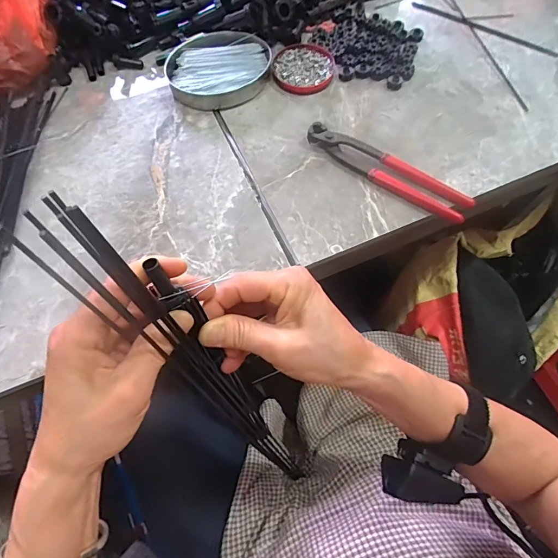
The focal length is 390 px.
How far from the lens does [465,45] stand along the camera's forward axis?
21.02 inches

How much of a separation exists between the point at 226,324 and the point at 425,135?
36.0 cm

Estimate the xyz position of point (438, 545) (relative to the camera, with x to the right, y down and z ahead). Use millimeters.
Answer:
(146, 245, 354)

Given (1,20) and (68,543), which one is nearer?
(68,543)

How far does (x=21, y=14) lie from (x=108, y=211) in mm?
276

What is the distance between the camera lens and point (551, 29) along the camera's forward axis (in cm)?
54.4

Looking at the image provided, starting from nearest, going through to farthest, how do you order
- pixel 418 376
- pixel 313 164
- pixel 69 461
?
1. pixel 69 461
2. pixel 418 376
3. pixel 313 164

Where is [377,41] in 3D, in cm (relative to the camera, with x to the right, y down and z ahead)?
(13.1, -31.7, 52.2)

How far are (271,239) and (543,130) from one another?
0.353 meters

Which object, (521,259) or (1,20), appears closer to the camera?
(1,20)

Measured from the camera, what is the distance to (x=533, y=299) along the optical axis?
2.506 feet

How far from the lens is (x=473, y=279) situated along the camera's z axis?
1.949 ft

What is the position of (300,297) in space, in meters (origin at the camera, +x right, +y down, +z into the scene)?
(0.014, 0.012, 0.260)

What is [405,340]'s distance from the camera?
0.619m

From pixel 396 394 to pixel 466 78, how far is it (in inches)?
17.30

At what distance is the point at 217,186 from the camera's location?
44.7cm

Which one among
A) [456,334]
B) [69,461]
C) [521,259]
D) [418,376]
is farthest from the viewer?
[521,259]

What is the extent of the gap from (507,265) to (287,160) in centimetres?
50.8

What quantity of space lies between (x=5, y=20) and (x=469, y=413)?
25.96 inches

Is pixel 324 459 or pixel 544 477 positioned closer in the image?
pixel 544 477

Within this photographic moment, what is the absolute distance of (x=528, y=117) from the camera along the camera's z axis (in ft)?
1.579

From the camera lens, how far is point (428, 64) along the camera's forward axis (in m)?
0.522

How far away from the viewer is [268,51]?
0.510 metres
